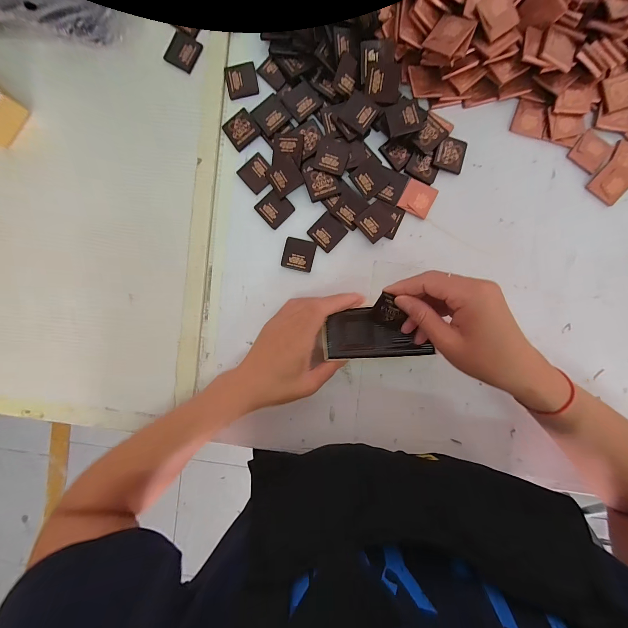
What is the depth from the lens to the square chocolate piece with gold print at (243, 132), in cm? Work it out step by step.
Opposite edges: (229, 140), (253, 119)
True span across the line of sight ≈ 3.5 cm
Span in pixels = √((253 − 229)² + (140 − 119)²) = 32 px
Focal length ≈ 290 px
Depth = focal length × true span / span in pixels = 290 × 3.5 / 32 = 31.7 cm
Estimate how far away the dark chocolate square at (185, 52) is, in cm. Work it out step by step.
Opposite edges: (191, 37), (175, 67)
True span across the line of sight ≈ 3.8 cm
Span in pixels = √((191 − 175)² + (67 − 37)²) = 34 px
Depth = focal length × true span / span in pixels = 290 × 3.8 / 34 = 32.4 cm
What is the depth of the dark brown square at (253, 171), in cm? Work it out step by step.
Opposite edges: (246, 161), (267, 185)
True span across the line of sight ≈ 3.6 cm
Span in pixels = √((267 − 246)² + (185 − 161)²) = 32 px
Depth = focal length × true span / span in pixels = 290 × 3.6 / 32 = 32.6 cm
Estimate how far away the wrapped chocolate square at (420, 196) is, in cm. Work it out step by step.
Opposite edges: (424, 183), (410, 214)
True span across the line of sight ≈ 3.7 cm
Span in pixels = √((424 − 410)² + (214 − 183)²) = 34 px
Depth = focal length × true span / span in pixels = 290 × 3.7 / 34 = 31.6 cm
